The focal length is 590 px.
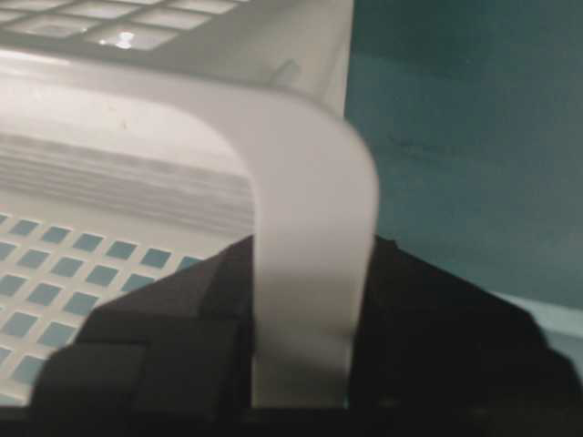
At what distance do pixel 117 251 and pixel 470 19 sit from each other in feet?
0.53

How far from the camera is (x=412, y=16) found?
7.07 inches

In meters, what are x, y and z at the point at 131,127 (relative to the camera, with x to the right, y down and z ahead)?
(-0.060, -0.038, 0.229)

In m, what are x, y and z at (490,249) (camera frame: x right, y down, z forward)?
(0.075, 0.008, 0.218)

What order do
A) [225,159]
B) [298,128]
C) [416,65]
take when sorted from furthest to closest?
[225,159] > [416,65] > [298,128]

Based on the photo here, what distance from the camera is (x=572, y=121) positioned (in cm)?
18.3

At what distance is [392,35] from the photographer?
0.604 ft

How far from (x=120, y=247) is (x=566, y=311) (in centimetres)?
17.9

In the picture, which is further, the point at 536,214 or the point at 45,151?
the point at 45,151

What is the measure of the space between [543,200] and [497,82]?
0.150ft

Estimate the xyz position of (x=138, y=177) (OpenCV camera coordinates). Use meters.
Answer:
(-0.062, -0.020, 0.243)

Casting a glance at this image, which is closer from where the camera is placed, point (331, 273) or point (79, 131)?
point (331, 273)

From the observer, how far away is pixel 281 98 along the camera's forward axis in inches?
3.46

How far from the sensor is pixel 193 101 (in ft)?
0.29

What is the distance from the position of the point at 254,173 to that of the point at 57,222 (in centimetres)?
19.0

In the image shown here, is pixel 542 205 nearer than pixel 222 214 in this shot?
Yes

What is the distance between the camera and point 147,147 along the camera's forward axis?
9.16 inches

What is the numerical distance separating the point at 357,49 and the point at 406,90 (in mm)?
21

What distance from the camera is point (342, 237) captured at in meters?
0.10

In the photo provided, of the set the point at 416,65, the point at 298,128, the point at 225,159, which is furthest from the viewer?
the point at 225,159

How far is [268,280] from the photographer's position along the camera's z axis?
0.10 meters

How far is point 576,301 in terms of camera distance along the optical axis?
8.68 inches

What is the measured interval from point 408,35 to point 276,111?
0.11m
